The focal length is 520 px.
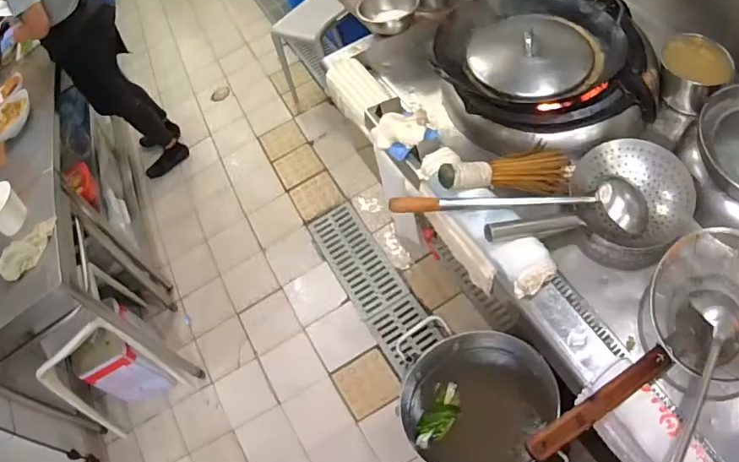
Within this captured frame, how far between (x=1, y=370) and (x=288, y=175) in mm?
1377

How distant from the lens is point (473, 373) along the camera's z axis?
42.37 inches

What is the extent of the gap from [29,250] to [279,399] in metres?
0.93

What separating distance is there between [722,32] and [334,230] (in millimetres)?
1499

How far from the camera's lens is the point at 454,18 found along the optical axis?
1097mm

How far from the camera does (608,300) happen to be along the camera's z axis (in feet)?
2.95

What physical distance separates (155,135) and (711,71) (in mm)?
2187

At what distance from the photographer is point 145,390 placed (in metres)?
1.69

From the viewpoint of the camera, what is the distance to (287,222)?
80.84 inches

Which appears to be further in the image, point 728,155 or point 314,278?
point 314,278

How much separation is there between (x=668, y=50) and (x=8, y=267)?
1.74 meters

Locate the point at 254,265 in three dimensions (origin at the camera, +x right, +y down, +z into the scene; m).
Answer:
(-0.444, 0.134, 1.978)

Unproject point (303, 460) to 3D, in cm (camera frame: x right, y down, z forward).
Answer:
(-22.2, 72.5, 152.6)

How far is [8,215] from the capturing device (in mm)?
1221

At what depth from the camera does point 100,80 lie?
206.7 centimetres

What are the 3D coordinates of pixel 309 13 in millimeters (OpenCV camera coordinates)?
(-267, -897, 2021)

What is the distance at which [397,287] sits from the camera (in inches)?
71.12

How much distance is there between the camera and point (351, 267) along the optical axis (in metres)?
1.89

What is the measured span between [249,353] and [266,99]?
4.031 feet
